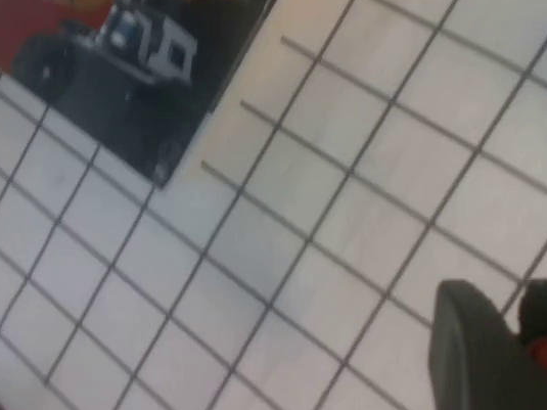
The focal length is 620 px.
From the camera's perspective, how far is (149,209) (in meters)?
0.363

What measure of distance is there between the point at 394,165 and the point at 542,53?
0.279 ft

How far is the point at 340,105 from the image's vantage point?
32.9cm

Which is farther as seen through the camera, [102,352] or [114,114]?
[102,352]

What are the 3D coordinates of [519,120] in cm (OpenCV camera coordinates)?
(11.6, -4.0, 29.6)

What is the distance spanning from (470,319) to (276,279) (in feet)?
0.778

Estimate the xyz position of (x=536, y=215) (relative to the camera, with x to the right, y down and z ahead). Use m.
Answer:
(0.121, 0.005, 0.290)

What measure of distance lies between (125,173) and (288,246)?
0.111m

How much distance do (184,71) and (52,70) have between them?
0.084 metres

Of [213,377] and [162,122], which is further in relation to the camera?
[213,377]

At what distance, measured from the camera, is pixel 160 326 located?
35.3 cm

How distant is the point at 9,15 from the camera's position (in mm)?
362

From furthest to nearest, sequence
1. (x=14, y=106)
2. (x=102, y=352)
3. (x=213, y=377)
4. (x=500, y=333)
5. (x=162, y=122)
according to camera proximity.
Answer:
(x=14, y=106) > (x=102, y=352) > (x=213, y=377) > (x=162, y=122) > (x=500, y=333)

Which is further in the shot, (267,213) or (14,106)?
(14,106)

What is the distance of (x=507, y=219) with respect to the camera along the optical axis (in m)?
0.294

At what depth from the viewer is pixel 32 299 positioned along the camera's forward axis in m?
0.383

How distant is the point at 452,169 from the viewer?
30.6 centimetres

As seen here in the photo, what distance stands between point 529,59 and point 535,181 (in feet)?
0.191

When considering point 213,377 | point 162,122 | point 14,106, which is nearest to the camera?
point 162,122

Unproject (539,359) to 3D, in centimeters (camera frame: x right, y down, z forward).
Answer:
(4.6, 2.7, 10.8)

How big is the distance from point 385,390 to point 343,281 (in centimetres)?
5.7

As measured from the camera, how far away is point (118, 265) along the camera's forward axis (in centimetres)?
36.5

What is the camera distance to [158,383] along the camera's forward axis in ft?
1.150
